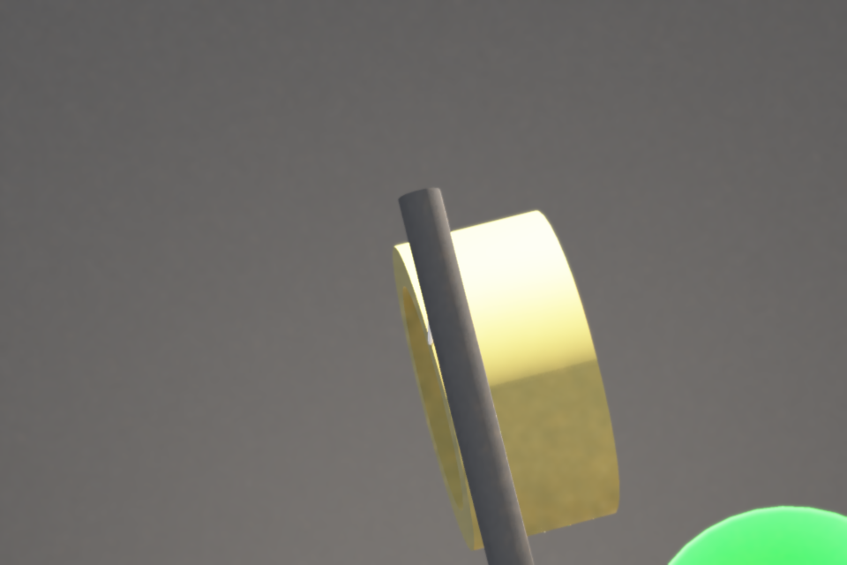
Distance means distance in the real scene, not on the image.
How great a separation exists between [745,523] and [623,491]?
0.663 metres

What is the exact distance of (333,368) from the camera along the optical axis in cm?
174.6

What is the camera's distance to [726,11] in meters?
1.867

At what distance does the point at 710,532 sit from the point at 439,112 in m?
0.845

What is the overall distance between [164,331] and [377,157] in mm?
225

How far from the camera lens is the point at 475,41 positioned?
73.22 inches

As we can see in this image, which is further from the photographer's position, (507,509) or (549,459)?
(549,459)

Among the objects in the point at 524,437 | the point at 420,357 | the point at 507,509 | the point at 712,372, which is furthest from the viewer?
the point at 712,372

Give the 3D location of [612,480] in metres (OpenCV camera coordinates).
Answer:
(0.059, 0.062, 0.701)

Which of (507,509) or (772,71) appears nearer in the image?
(507,509)

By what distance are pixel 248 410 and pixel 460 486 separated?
0.993 m

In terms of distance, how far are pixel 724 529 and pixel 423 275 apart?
476mm

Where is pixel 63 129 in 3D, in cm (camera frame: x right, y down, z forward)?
(-29.5, -12.6, 183.4)

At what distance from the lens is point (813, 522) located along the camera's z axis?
3.415 ft

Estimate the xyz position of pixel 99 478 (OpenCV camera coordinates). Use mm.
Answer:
(-249, 150, 1713)

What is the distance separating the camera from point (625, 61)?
6.070 feet

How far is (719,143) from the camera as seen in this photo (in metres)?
1.818

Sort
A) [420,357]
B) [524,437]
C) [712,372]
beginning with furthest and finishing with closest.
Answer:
[712,372] > [420,357] > [524,437]

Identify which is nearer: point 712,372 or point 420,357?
point 420,357

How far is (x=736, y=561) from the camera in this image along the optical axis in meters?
1.042

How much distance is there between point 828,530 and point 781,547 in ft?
0.077

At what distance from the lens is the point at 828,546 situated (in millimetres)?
1041

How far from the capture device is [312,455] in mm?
1718
